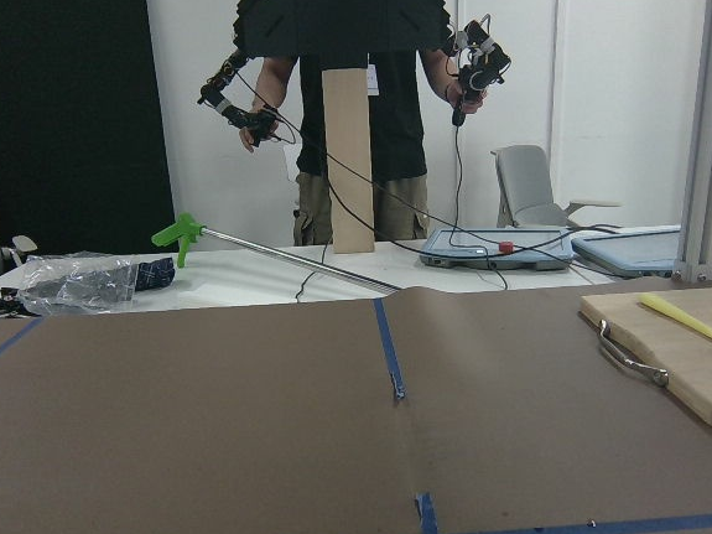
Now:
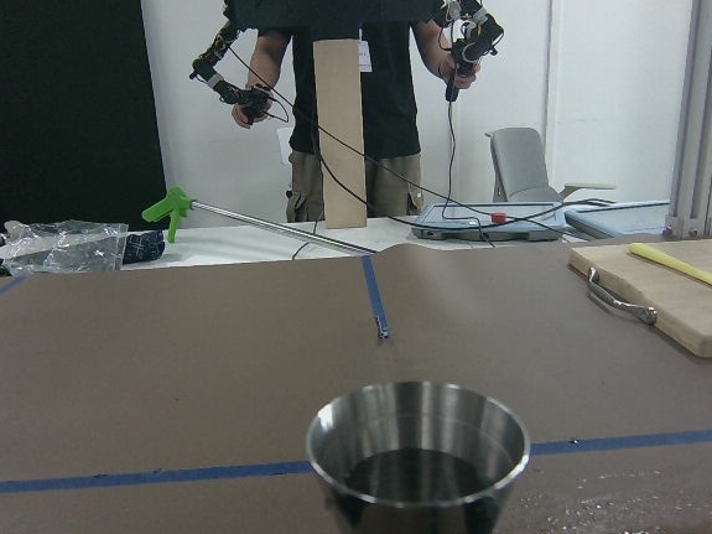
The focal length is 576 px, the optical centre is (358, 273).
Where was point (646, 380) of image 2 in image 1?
[660, 453]
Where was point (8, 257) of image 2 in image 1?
[22, 287]
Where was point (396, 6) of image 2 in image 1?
[405, 36]
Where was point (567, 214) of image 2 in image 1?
[574, 243]
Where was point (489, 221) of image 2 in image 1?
[497, 250]
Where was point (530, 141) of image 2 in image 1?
[535, 160]
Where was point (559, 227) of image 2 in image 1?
[566, 257]
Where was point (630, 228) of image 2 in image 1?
[638, 259]
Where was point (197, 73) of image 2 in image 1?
[205, 99]
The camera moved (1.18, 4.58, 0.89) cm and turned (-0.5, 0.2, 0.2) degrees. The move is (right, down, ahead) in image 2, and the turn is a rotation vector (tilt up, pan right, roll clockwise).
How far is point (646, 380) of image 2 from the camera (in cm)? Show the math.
Same point in image 1: (660, 453)
Lens distortion: small
Corrected for the turn = (660, 453) rotated by (0.5, -0.2, -0.2) degrees = (657, 446)
Disparity in y = 446 − 380 = 66 px
Pixels from centre = 446 − 273 = 173 px
Depth = (focal length × move down − pixels from centre × move ahead) / disparity = (576 × 4.58 − 173 × 0.89) / 66 = (2638.08 − 153.97) / 66 = 2484.11 / 66 = 37.6 cm
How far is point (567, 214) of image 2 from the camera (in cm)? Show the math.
Same point in image 1: (574, 243)
Lens distortion: small
Corrected for the turn = (574, 243) rotated by (0.5, -0.2, -0.2) degrees = (572, 237)
Disparity in y = 237 − 214 = 23 px
Pixels from centre = 237 − 273 = -36 px
Depth = (focal length × move down − pixels from centre × move ahead) / disparity = (576 × 4.58 − (-36) × 0.89) / 23 = (2638.08 − (-32.04)) / 23 = 2670.12 / 23 = 116.1 cm
